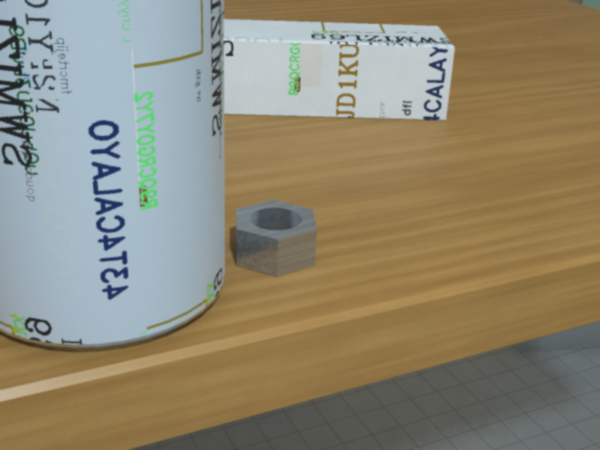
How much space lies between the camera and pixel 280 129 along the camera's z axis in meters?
0.383

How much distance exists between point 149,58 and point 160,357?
0.080 meters

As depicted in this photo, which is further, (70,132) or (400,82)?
(400,82)

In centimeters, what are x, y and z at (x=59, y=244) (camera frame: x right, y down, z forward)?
(-5.9, 0.5, 20.0)

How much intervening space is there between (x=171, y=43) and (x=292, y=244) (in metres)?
0.087

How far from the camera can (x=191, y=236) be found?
0.217 metres

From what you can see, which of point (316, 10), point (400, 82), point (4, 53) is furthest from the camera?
point (316, 10)

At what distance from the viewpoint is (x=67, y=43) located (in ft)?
0.587

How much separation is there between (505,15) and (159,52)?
506 millimetres

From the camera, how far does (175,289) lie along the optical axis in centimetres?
21.9

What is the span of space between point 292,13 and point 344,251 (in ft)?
1.251

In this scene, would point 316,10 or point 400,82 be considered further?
point 316,10

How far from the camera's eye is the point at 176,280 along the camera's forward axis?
21.8cm

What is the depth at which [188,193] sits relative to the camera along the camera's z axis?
0.211 m

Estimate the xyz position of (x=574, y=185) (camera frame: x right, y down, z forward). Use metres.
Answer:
(0.113, -0.016, 0.335)

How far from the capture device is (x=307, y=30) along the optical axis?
1.324 ft

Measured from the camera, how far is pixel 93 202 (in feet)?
0.644

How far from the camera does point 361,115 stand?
0.400 m

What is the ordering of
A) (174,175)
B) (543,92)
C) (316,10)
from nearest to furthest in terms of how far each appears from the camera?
(174,175) < (543,92) < (316,10)

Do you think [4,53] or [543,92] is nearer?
[4,53]

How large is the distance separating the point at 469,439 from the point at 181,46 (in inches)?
52.51

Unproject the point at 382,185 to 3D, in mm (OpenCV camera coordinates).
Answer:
(33, -16, 328)

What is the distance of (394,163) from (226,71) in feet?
0.319
